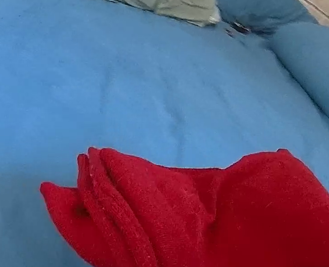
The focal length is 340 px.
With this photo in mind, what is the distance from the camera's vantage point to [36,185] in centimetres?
31.8

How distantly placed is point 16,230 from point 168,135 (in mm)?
271

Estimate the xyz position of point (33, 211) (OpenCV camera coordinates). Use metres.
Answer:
(-0.123, 0.068, 0.292)

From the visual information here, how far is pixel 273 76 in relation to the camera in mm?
973

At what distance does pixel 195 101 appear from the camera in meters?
0.62

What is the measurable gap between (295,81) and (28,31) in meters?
0.80

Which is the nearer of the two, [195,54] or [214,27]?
[195,54]

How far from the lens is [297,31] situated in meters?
1.13

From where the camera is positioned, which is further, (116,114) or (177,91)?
(177,91)

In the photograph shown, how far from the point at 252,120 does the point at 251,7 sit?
0.94 metres

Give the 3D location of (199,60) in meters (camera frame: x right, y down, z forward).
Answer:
(0.085, -0.187, 0.833)

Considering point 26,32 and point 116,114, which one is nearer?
point 116,114

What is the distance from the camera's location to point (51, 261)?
254mm

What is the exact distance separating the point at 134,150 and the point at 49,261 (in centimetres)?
20.3

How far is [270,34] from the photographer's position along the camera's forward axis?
140.7cm

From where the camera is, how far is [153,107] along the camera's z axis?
0.54m

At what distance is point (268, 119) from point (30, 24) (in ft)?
1.80

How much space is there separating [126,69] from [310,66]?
0.63 metres

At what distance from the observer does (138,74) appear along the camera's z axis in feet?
2.07

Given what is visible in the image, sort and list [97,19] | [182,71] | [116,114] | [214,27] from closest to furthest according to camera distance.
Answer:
[116,114] < [182,71] < [97,19] < [214,27]

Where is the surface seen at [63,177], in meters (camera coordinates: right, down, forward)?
(-0.106, 0.044, 0.342)

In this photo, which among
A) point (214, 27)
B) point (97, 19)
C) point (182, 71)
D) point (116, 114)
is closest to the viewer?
point (116, 114)

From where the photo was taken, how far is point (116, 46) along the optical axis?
28.31 inches
